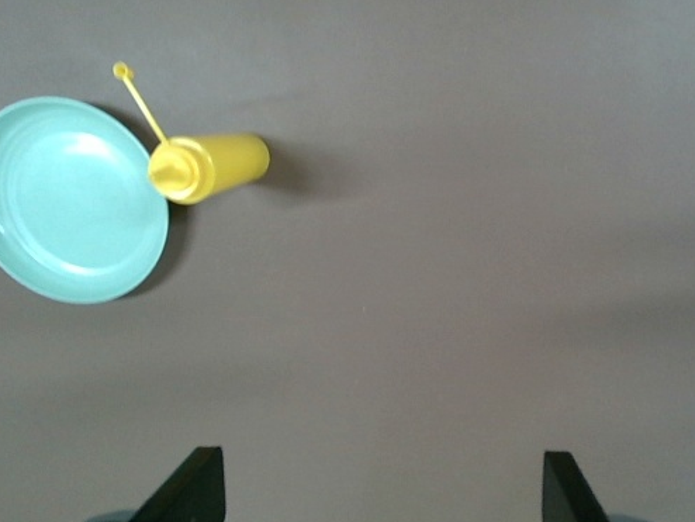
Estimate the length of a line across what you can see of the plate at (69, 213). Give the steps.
True size ≈ 19.9 cm
Opposite edges: (69, 99), (69, 301)
Size in the image = 301 − 99 = 202 px
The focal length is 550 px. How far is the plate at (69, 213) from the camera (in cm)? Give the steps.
Distance from the camera = focal length × true size / size in the image = 550 × 19.9 / 202 = 54.2 cm
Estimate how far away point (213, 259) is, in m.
0.556
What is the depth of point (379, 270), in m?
0.551
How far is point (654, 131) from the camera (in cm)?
50.7
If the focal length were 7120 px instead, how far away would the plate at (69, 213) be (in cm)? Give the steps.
Distance from the camera = focal length × true size / size in the image = 7120 × 19.9 / 202 = 701.4 cm
